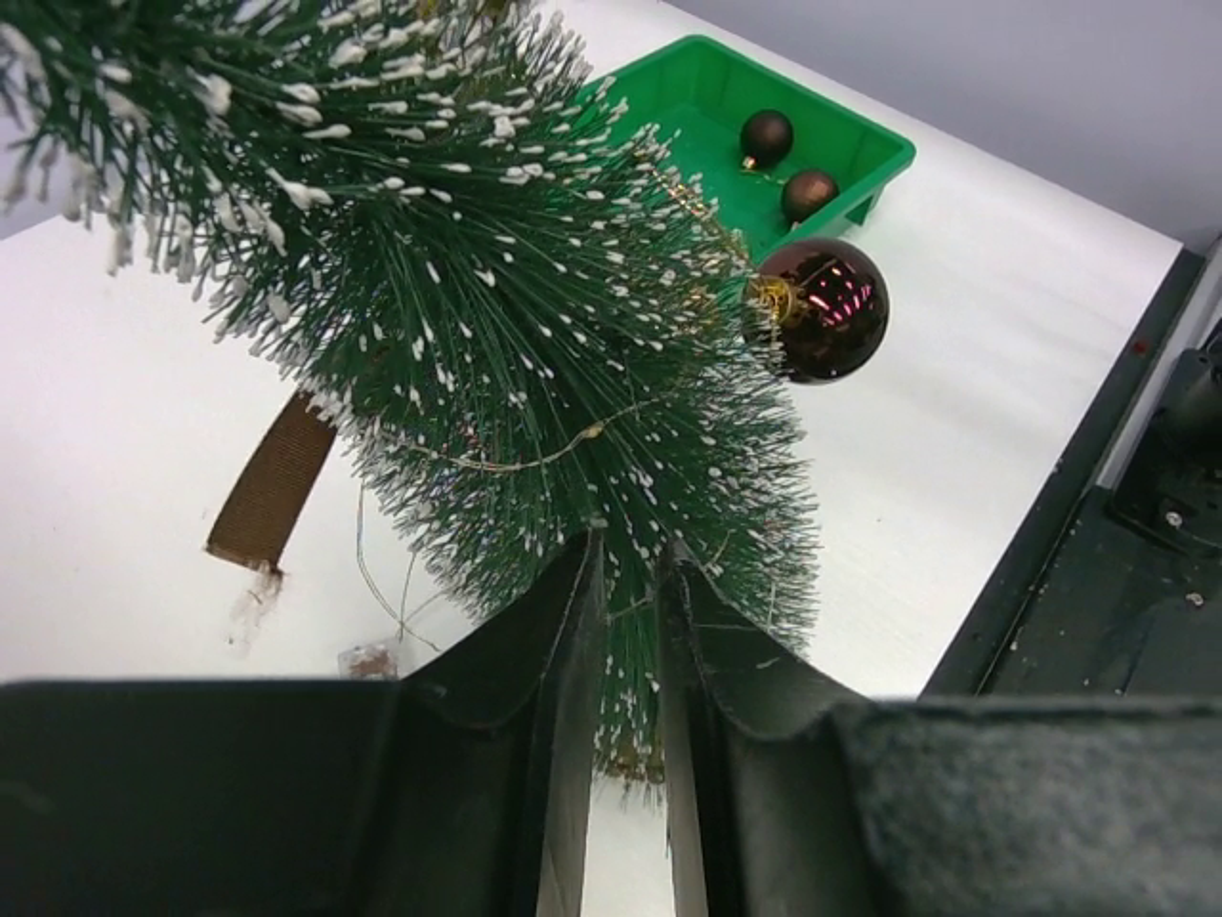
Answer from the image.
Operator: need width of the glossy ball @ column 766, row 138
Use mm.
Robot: 47
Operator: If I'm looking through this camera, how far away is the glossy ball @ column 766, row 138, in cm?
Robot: 65.1
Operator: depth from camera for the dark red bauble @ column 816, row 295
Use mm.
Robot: 178
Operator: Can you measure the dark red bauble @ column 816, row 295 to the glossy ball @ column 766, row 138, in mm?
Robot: 538
